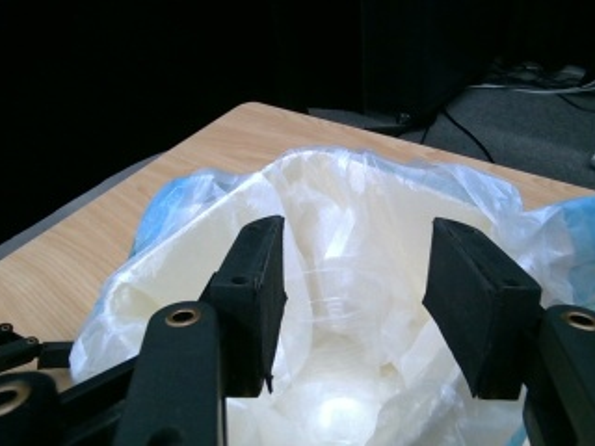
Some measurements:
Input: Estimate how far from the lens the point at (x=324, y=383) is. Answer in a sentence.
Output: It's about 284 mm away.
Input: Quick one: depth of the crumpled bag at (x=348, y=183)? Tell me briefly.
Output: Looks like 245 mm.
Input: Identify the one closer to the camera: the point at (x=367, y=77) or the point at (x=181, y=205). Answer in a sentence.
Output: The nearer one is the point at (x=181, y=205).
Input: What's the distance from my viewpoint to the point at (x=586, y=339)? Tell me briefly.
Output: Roughly 60 mm from the viewpoint.
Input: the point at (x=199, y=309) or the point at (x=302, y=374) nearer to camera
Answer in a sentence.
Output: The point at (x=199, y=309) is closer.
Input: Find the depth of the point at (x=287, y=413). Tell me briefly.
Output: 274 mm, roughly.
